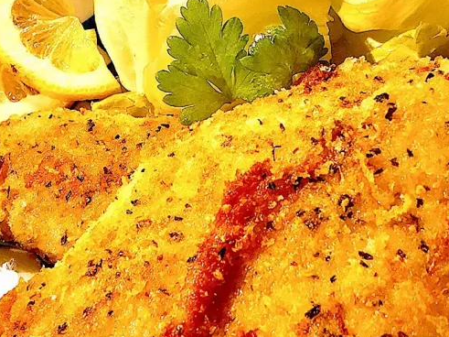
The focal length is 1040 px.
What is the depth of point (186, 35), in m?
0.26
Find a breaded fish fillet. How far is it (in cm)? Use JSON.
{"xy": [133, 277], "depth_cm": 22.3}
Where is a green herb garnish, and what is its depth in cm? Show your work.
Location: (233, 59)
Edge pixels: (156, 77), (323, 38)
Apparent size = √((323 − 156)² + (77 − 38)²) = 171 px
Real size ≈ 4.3 cm
Distance from the camera = focal length × real size / apparent size = 1040 × 4.3 / 171 = 26.2 cm
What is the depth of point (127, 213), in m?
0.23
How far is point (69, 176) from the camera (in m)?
0.25
